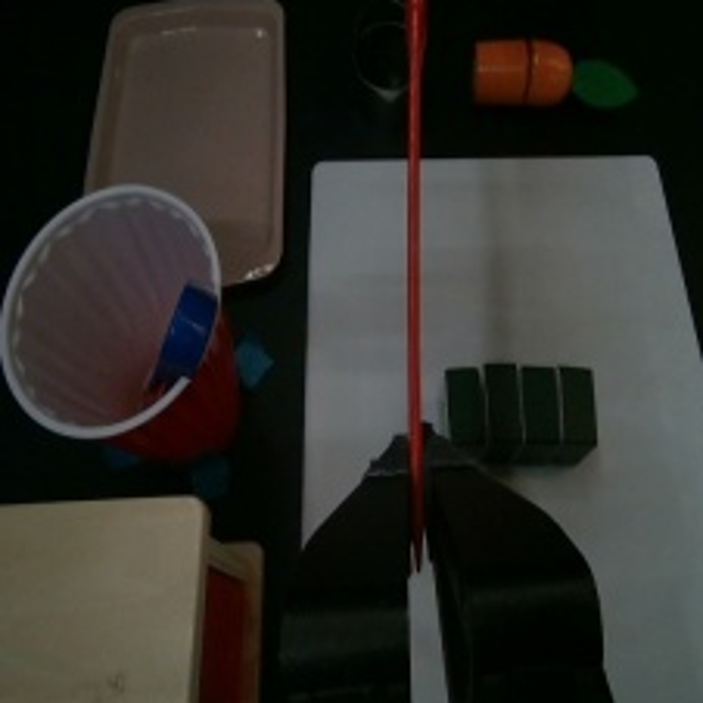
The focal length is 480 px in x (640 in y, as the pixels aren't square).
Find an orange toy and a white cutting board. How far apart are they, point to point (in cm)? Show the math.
Orange toy: at (524, 66), depth ~ 35.6 cm
White cutting board: at (623, 290), depth ~ 33.0 cm
Gap across the image ~ 14.3 cm
Depth gap = 35.6 - 33.0 = 2.6 cm
Straight-line distance = sqrt(gap across the image**2 + depth gap**2) = sqrt(14.3**2 + 2.6**2) = 14.5 cm
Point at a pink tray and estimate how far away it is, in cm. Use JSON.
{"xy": [185, 91], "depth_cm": 38.7}
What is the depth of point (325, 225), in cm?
34.8
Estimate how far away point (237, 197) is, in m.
0.354
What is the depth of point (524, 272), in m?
0.335
